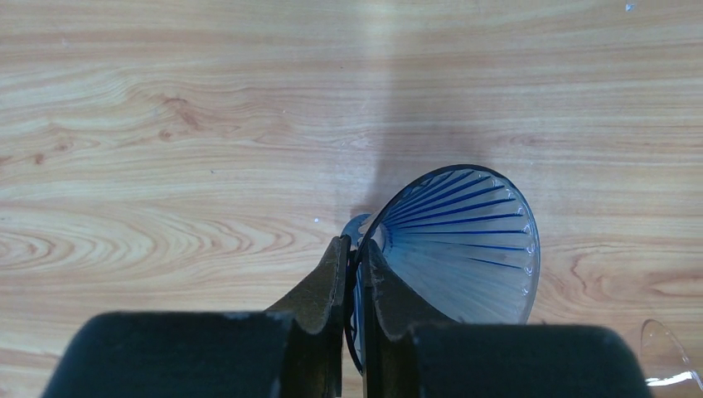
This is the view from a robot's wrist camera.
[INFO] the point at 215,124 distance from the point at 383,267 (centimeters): 14.4
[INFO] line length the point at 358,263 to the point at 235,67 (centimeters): 13.4
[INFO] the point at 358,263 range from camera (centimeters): 11.4
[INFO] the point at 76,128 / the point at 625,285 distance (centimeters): 33.9
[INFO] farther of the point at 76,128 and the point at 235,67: point at 76,128
